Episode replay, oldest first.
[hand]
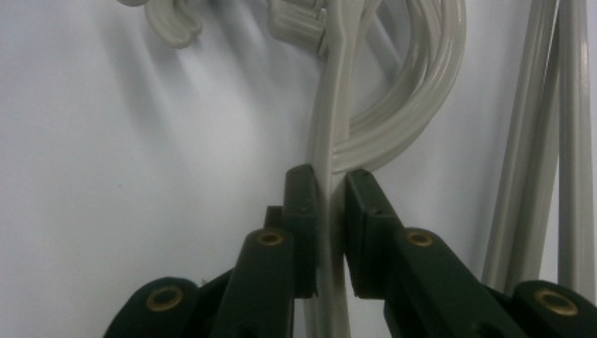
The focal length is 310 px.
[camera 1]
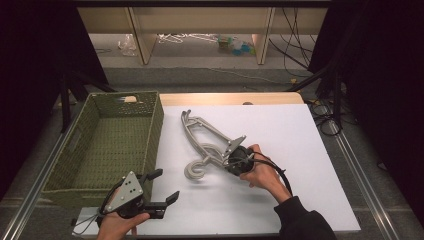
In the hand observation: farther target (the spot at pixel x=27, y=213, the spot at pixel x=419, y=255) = spot at pixel x=27, y=213
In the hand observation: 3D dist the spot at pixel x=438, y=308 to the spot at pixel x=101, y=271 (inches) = 5
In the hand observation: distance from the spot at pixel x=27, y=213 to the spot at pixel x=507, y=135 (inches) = 9
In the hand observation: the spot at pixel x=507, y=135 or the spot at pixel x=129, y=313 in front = spot at pixel x=129, y=313
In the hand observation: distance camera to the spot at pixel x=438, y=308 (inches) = 2
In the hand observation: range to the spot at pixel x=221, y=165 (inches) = 5
